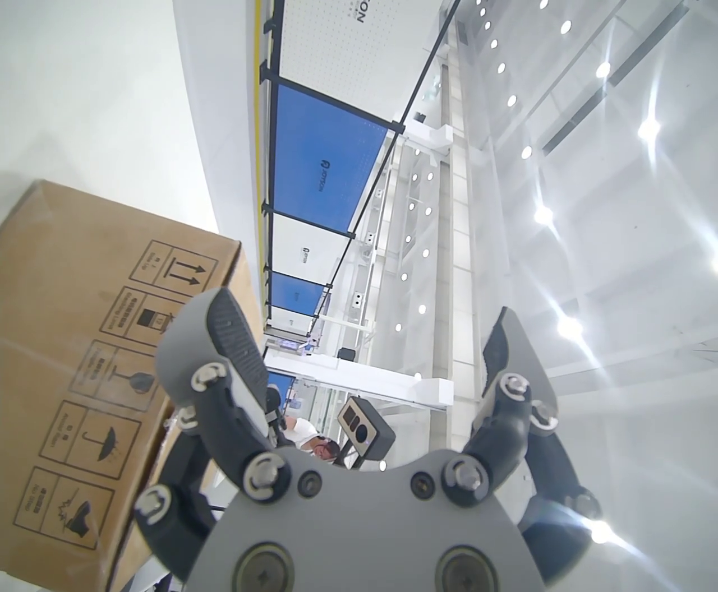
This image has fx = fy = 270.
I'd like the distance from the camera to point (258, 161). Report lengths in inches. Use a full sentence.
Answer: Point (258, 161) sits 96.0 in from the camera.
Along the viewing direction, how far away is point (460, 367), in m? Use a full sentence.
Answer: The camera is separated from point (460, 367) by 5.017 m.
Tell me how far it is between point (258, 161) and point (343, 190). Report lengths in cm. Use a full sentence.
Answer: The Euclidean distance from point (258, 161) to point (343, 190) measures 84.4 cm.
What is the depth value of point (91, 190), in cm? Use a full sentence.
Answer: The camera sees point (91, 190) at a depth of 23.0 cm.
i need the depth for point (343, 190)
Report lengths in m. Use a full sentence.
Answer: Measured from the camera, point (343, 190) is 2.758 m away.
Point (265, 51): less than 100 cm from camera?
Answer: no
